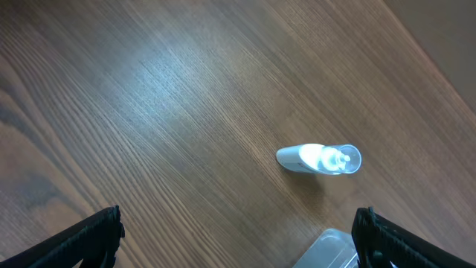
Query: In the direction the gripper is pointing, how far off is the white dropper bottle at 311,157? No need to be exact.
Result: Something like 17 centimeters.
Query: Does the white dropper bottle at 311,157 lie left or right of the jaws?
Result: For the white dropper bottle at 311,157, it's right.
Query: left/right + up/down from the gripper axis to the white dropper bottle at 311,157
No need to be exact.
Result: Move 8 centimeters right and 8 centimeters down.
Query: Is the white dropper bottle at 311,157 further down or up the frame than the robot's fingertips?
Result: The white dropper bottle at 311,157 is further up in the frame.
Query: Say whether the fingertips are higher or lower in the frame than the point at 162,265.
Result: In the frame, the fingertips appear higher than the point at 162,265.
